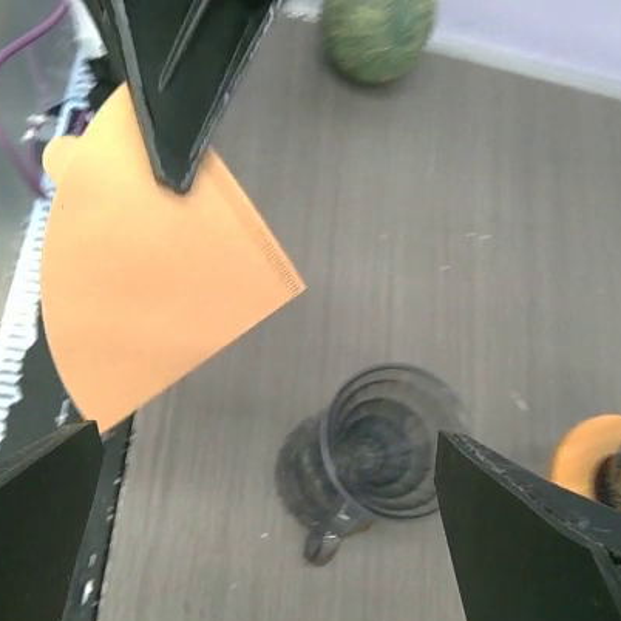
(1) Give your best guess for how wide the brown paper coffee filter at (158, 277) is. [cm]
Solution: The brown paper coffee filter at (158, 277) has a width of 9.3 cm.
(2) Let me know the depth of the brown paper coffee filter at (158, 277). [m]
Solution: From the viewpoint of this photo, the brown paper coffee filter at (158, 277) is 0.250 m away.
